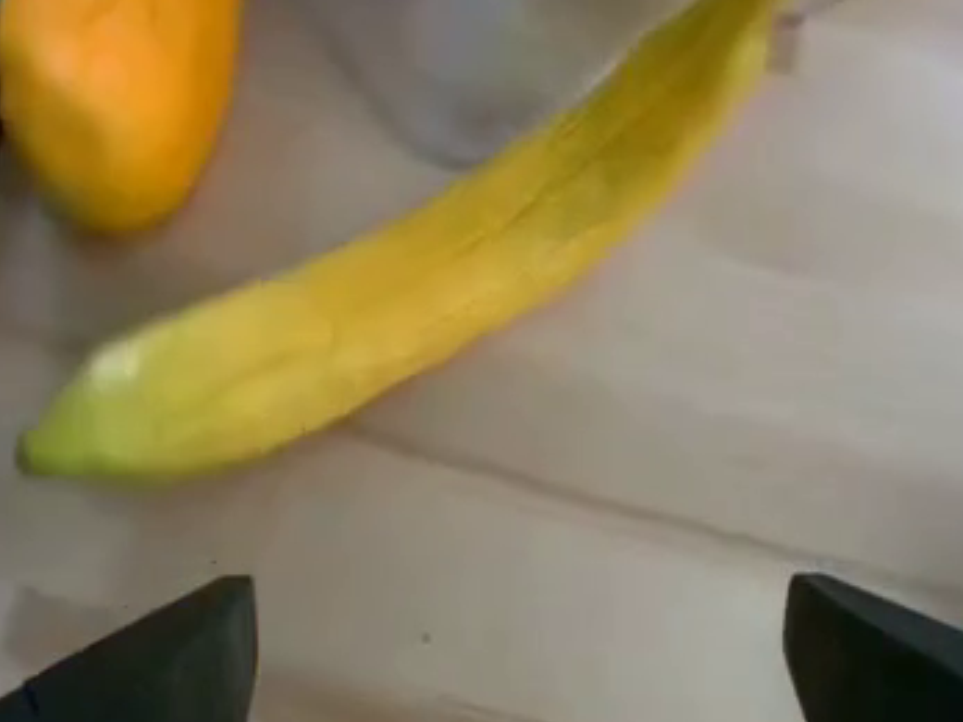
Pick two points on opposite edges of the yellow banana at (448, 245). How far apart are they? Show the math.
Physical size ≈ 16.3 cm
Endpoints: (88, 473), (768, 43)
Size in the image = √((768 − 88)² + (473 − 43)²) = 805 px
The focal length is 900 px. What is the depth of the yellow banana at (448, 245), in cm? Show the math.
Distance = focal length × physical size ÷ size in the image = 900 × 16.3 ÷ 805 = 18.2 cm
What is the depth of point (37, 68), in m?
0.176
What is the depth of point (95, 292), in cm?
22.0
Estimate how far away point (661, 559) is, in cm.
22.1
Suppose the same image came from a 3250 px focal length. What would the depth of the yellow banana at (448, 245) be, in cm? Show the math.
Distance = focal length × physical size ÷ size in the image = 3250 × 16.3 ÷ 805 = 65.8 cm
